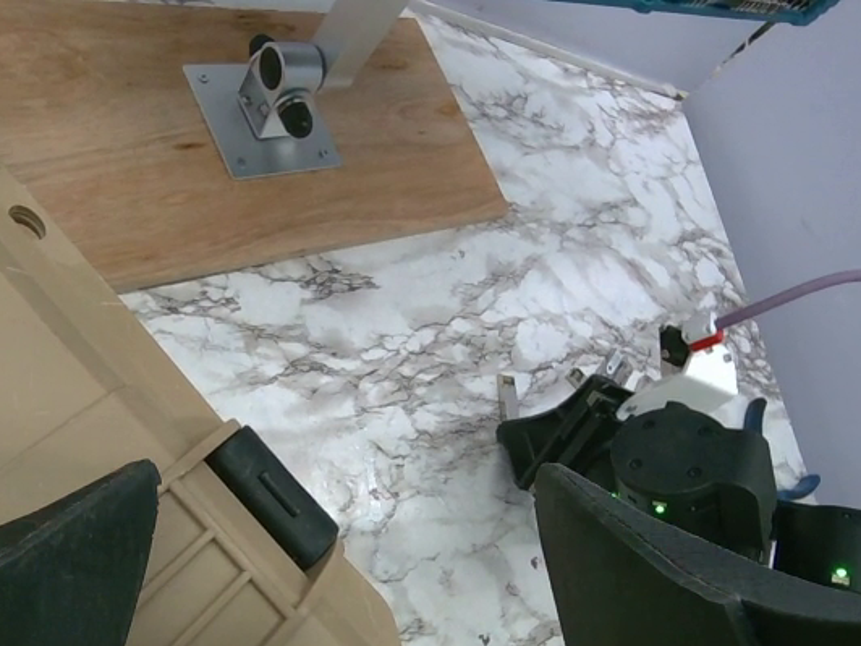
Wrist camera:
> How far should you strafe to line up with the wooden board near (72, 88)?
left 20.0 cm
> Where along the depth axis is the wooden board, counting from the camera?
42.9 cm
